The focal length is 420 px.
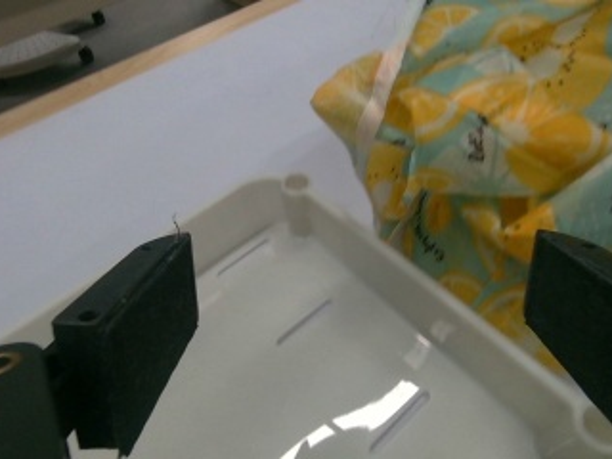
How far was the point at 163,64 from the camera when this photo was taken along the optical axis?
0.389 metres

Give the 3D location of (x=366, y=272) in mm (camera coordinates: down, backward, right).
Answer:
(22, -209, 31)

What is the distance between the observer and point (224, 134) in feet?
1.026

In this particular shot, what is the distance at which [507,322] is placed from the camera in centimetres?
16.6

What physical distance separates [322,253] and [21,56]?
5.849ft

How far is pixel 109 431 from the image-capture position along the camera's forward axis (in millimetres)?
67

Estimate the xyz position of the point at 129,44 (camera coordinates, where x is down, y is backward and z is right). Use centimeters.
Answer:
(-75.9, -171.8, -72.6)

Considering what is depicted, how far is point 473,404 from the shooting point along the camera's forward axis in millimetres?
173

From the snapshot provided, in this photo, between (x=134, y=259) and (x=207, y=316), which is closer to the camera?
(x=134, y=259)

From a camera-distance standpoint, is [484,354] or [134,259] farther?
[484,354]

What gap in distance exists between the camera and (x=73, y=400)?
0.218 feet

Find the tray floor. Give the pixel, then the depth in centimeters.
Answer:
(371,410), 17.7 centimeters

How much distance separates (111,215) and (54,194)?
5.5 cm

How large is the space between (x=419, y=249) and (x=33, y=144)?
0.316 meters

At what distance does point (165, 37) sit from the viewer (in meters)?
1.724

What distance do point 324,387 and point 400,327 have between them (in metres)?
0.046

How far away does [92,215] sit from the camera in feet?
0.906

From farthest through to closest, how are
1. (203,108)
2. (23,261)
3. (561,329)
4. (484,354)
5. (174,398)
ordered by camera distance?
(203,108) > (23,261) > (174,398) > (484,354) > (561,329)
